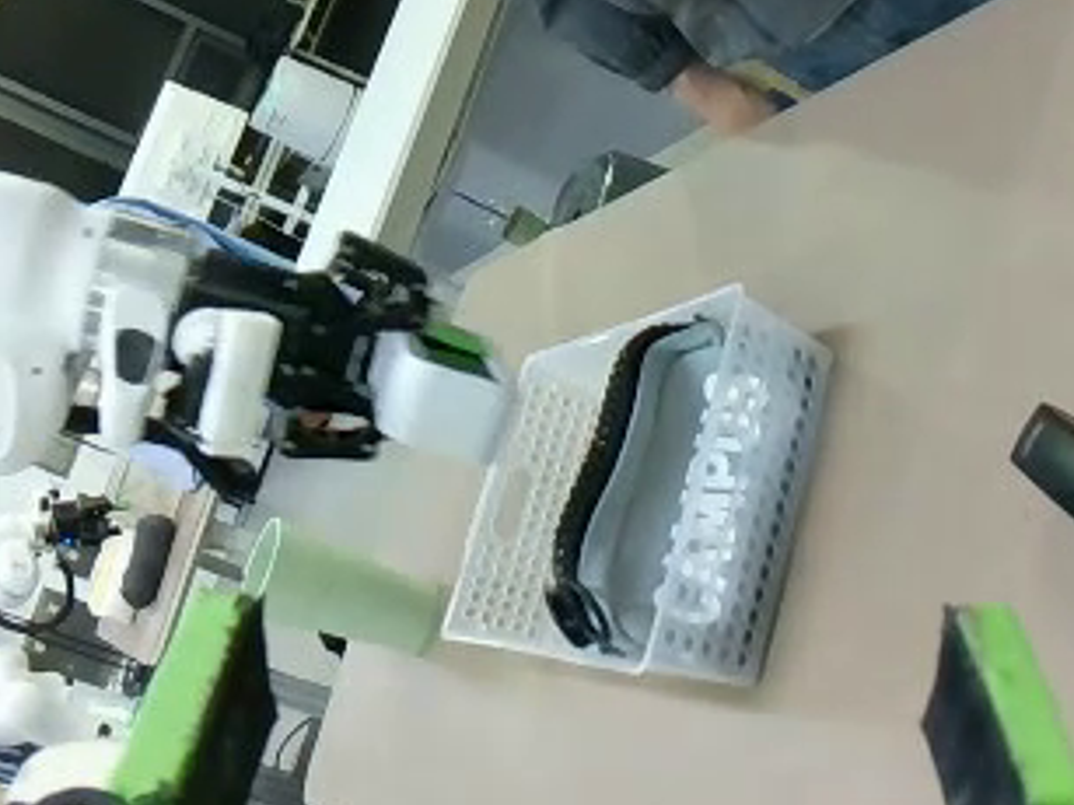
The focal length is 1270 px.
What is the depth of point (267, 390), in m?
0.69
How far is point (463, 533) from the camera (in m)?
1.10
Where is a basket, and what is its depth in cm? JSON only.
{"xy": [743, 456], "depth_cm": 66.5}
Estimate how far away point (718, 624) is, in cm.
62.2
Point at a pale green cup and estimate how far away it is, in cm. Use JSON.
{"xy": [316, 586], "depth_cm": 99.4}
